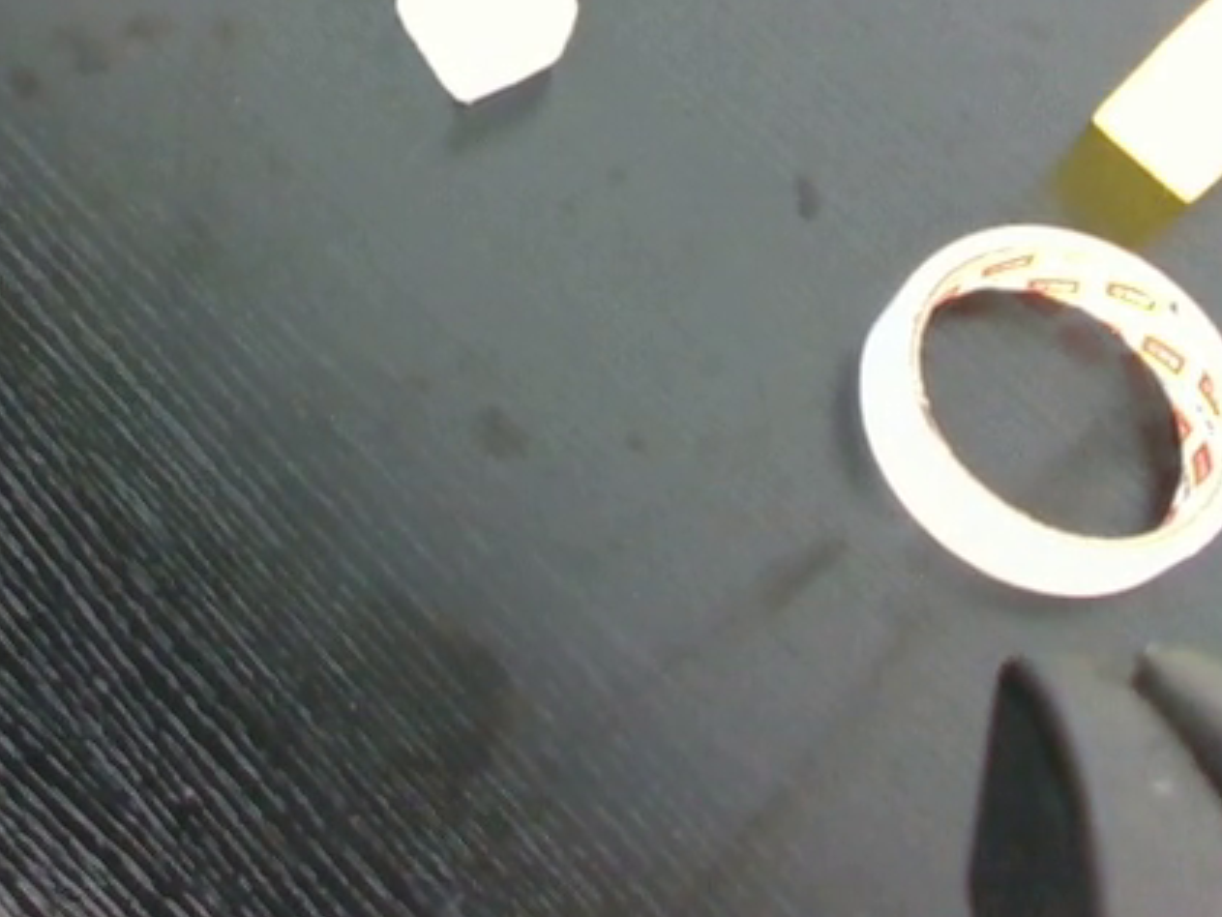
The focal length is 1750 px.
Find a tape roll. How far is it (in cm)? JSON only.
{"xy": [1060, 410], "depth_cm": 45.0}
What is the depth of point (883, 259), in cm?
46.1
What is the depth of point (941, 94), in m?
0.490
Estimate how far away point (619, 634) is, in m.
0.401
